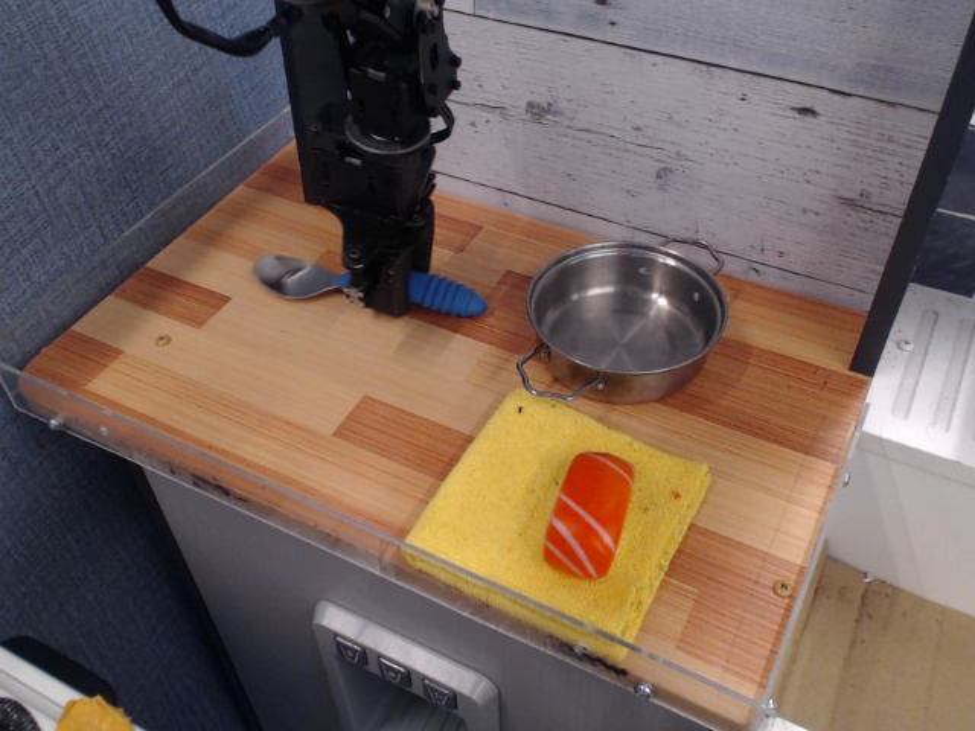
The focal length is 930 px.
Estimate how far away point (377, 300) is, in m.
0.504
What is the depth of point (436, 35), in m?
0.401
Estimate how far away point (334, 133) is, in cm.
43.5
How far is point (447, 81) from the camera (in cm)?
43.2
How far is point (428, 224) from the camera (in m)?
0.501
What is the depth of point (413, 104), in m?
0.422
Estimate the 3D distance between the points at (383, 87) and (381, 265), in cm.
9.3
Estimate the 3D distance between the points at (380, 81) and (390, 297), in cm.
12.6
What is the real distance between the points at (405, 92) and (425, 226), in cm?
10.2
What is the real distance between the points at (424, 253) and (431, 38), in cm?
14.3
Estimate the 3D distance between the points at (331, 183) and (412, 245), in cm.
7.0
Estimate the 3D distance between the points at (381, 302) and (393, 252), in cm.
4.4
